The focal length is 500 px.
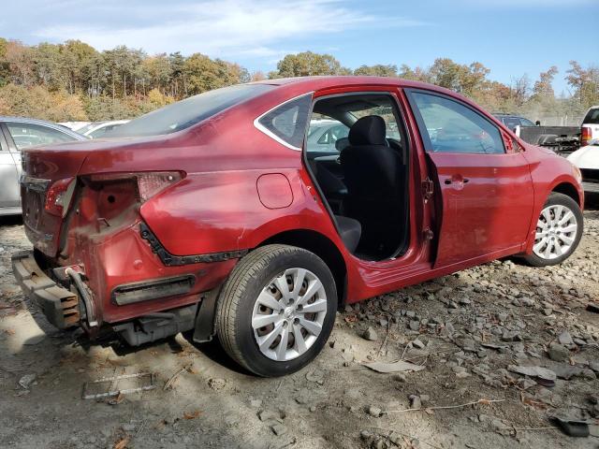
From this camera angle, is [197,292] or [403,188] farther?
[403,188]

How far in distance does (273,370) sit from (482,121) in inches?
103

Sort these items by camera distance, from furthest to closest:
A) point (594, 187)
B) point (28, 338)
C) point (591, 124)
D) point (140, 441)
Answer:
1. point (591, 124)
2. point (594, 187)
3. point (28, 338)
4. point (140, 441)

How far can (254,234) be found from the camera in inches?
100

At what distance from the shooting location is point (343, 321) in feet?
11.7

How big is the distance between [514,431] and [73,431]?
202 centimetres

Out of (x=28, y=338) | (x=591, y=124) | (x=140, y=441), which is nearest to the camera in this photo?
(x=140, y=441)

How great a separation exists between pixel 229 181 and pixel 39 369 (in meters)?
1.64

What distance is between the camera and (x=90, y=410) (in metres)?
2.50

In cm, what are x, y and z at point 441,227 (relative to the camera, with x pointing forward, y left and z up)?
(347, -98, -2)

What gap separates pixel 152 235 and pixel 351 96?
1.72 metres

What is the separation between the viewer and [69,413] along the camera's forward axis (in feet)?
8.07

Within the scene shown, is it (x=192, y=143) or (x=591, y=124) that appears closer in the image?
(x=192, y=143)

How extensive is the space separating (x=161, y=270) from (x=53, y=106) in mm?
47761

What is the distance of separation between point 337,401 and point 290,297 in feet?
1.90

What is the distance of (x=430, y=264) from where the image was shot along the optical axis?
3545 mm

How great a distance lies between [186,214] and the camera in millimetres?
2340

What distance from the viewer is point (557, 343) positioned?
318 centimetres

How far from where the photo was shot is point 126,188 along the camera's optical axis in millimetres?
2312

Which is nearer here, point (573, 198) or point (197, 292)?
point (197, 292)

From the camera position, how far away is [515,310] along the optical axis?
372cm

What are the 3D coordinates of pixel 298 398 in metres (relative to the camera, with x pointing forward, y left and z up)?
(2.60, 0.01, -0.90)

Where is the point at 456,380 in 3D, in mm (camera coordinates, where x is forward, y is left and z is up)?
(2746, -855, -850)
